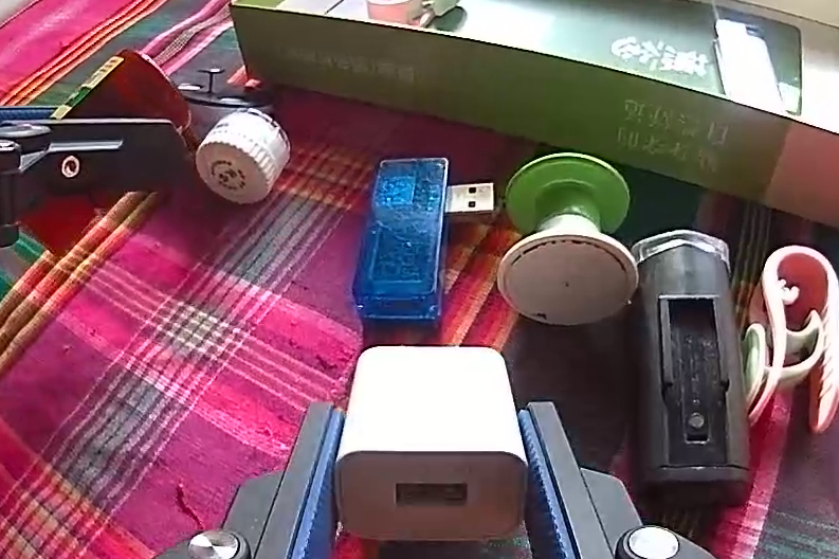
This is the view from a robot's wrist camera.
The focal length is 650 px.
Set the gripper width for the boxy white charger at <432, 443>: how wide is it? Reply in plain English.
3.1 centimetres, roughly.

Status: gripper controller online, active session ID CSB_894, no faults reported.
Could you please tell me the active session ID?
CSB_894

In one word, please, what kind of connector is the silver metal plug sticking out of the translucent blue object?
USB

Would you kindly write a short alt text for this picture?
A gripper reaches around a white block on a colourful plaid cloth, with assorted small objects and a green box beyond.

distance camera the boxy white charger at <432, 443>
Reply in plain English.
Roughly 10.6 centimetres.

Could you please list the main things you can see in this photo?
USB charger, blue USB device, green-and-white spool-shaped object, black device, pink-and-green clip, white-capped item, green box, plaid cloth

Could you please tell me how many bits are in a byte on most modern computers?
Eight bits

